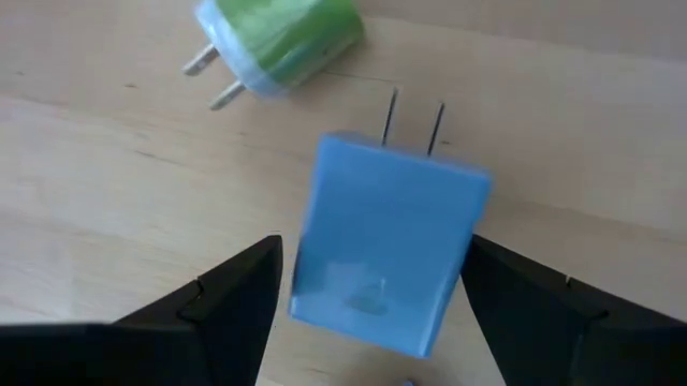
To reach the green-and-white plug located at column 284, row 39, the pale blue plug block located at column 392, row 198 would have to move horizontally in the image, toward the left.
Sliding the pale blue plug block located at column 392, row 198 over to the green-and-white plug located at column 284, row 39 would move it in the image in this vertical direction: up.
